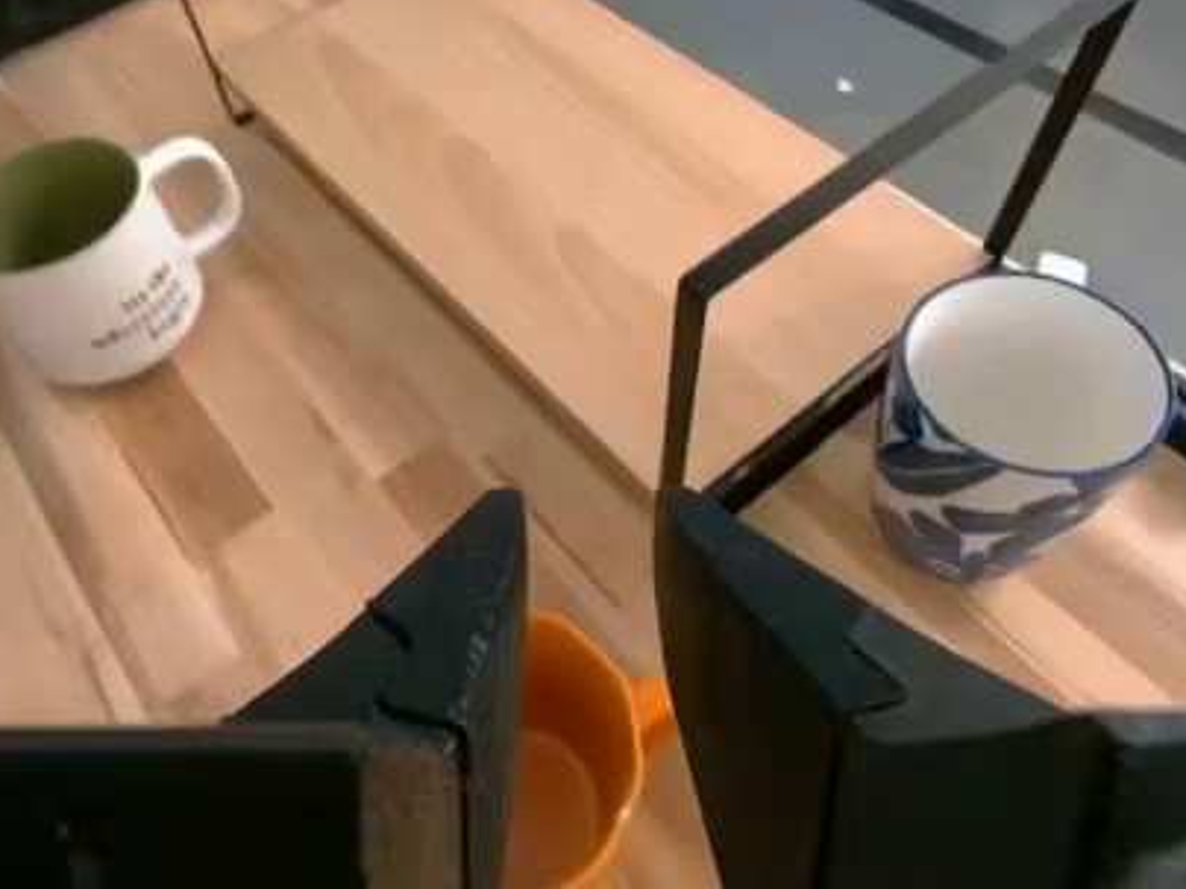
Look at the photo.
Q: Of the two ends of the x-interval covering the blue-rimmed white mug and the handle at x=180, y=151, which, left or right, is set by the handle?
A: left
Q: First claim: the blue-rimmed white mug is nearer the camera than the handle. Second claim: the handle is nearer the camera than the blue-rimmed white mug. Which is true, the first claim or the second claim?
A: the first claim
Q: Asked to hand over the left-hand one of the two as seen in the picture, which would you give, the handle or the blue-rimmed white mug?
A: the handle
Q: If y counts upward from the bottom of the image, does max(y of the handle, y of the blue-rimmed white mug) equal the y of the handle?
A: yes
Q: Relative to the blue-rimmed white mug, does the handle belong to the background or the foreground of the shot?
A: the background
